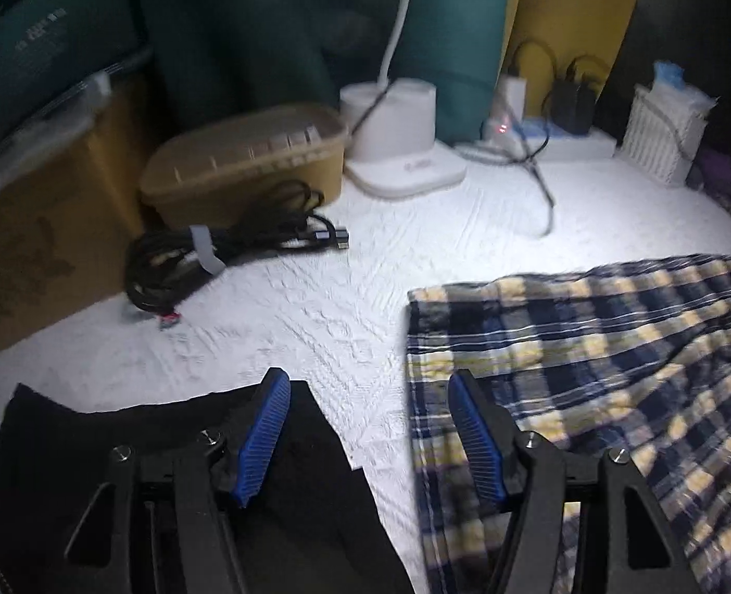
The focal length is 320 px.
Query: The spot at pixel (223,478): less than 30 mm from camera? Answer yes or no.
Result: No.
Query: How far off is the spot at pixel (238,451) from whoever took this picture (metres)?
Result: Maybe 0.072 m.
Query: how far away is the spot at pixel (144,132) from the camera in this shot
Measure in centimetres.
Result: Its depth is about 19.7 cm.
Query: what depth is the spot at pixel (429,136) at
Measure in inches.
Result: That's 10.5 in.
